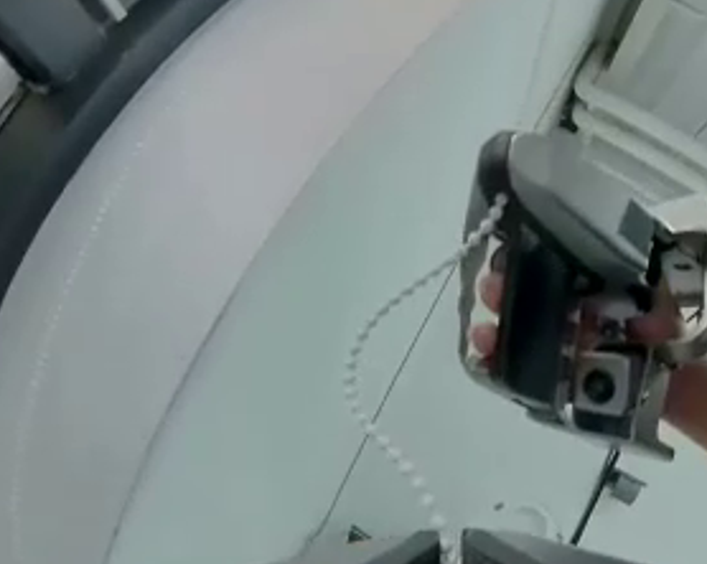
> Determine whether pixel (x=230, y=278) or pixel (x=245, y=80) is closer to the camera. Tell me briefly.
Looks like pixel (x=230, y=278).
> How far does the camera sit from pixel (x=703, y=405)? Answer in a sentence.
That's 17.6 cm.
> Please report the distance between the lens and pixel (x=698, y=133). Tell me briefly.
Around 155.0 cm.
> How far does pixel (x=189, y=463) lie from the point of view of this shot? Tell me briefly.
Maybe 28.6 cm.
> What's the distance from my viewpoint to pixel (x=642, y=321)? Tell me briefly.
Maybe 15.6 cm.
